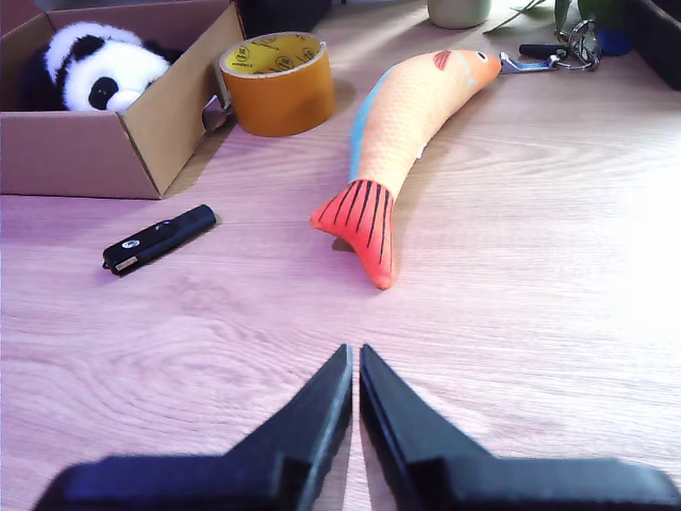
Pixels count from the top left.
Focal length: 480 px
Question: What's the length of the vector from the black USB stick seen at (159, 237) to the fish plush seen at (410, 128)? Roughly is fine. Reply in plain English.
Answer: Close to 17 cm.

Question: From the camera's point of view, which is nearer: the black USB stick seen at (159, 237) or the tape roll seen at (275, 83)? Reply in plain English.
Answer: The black USB stick, by the look of it.

Question: Camera-to-fish plush seen at (410, 128) range? Roughly is fine. Reply in plain English.
Answer: Around 30 cm.

Question: Distance from camera to the surface at (62, 274): does it exceed 50 cm? True or false?
Answer: false

Question: Please tell me the depth of the surface at (401, 443) as seen from the camera. Roughly is fine. Reply in plain English.
Answer: Approximately 8 cm.

